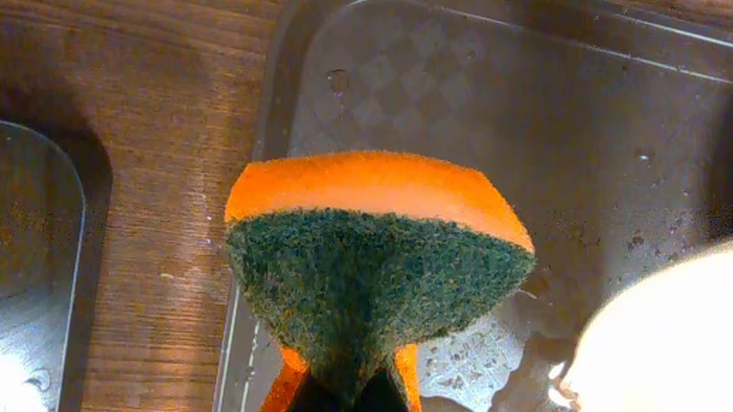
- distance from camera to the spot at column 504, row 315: 23.3 centimetres.
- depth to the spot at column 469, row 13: 19.5 centimetres.
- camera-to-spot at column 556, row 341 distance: 24.0 centimetres.
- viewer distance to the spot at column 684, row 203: 22.8 centimetres.
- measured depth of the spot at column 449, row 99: 20.2 centimetres.
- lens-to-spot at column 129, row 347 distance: 21.6 centimetres.
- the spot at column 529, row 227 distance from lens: 22.2 centimetres.
